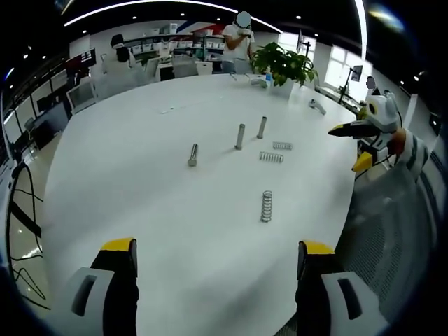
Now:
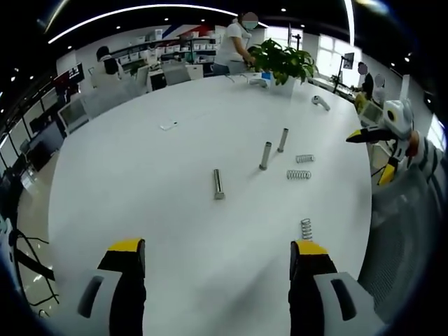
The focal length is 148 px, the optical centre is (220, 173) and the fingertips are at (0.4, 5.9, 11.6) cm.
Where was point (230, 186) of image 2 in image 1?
[204, 158]
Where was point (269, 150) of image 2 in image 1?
[243, 131]
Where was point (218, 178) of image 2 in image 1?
[195, 150]
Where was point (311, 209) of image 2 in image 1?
[277, 186]
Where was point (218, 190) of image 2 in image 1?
[191, 158]
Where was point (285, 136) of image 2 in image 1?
[263, 123]
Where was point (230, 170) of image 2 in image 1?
[208, 147]
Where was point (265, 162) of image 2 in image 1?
[240, 142]
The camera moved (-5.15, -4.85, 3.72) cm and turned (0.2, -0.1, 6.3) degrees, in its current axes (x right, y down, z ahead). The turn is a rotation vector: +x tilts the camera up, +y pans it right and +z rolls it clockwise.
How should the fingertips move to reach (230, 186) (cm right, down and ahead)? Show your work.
Same point in image 1: (204, 158)
Lens distortion: small
Without the rotation = (204, 158) rotated by (-0.2, 0.1, -6.3) degrees = (203, 160)
Shift in x = 203 - 230 = -27 px
Pixels from centre = 203 - 220 = -17 px
Depth = (focal length · move right - pixels from centre · move ahead) / shift = (148 · (-5.15) - (-17) · 3.72) / (-27) = (-762.2 - (-63.24)) / (-27) = -698.96 / (-27) = 25.9 cm
Right of the camera = (x - centre x) · depth / focal length = (230 - 220) · 25.9 / 148 = 1.8 cm
Down from the camera = (y - centre y) · depth / focal length = (186 - 173) · 25.9 / 148 = 2.3 cm
From the fingertips = (right, down, depth) - fingertips = (1.8, 2.3, 25.9) - (0.4, 5.9, 11.6) = (1.4, -3.6, 14.3) cm
Would closing now pinch that exact spot? no
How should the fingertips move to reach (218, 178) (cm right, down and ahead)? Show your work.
Same point in image 1: (195, 150)
Lens distortion: small
Without the rotation = (195, 150) rotated by (-0.2, 0.1, -6.3) degrees = (193, 153)
Shift in x = 193 - 218 = -25 px
Pixels from centre = 193 - 220 = -27 px
Depth = (focal length · move right - pixels from centre · move ahead) / shift = (148 · (-5.15) - (-27) · 3.72) / (-25) = (-762.2 - (-100.44)) / (-25) = -661.76 / (-25) = 26.5 cm
Right of the camera ≈ -0.3 cm
Down from the camera ≈ 0.7 cm
From the fingertips = (right, down, depth) - fingertips = (-0.3, 0.7, 26.5) - (0.4, 5.9, 11.6) = (-0.7, -5.2, 14.9) cm
Would closing now pinch that exact spot? no
